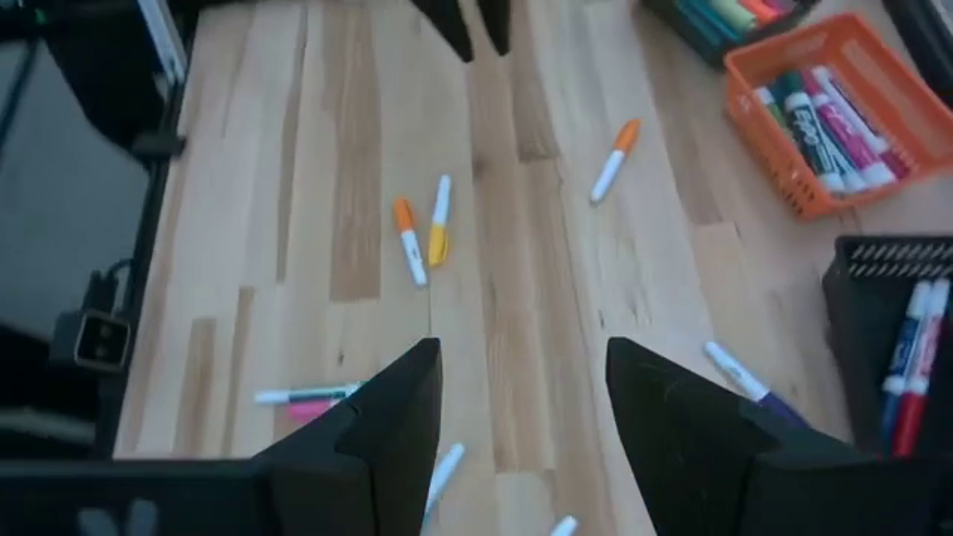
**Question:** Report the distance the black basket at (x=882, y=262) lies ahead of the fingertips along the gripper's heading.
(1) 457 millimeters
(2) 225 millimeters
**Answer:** (2) 225 millimeters

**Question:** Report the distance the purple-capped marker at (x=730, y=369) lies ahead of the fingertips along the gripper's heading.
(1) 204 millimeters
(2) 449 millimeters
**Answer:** (1) 204 millimeters

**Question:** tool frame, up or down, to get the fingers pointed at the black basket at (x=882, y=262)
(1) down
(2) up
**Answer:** (1) down

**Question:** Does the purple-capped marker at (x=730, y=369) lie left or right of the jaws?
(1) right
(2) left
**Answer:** (1) right

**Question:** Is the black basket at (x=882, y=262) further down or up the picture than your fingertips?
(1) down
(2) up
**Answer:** (2) up

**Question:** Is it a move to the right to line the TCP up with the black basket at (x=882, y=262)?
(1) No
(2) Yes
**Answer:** (2) Yes

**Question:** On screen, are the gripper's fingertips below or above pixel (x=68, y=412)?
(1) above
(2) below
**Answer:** (1) above

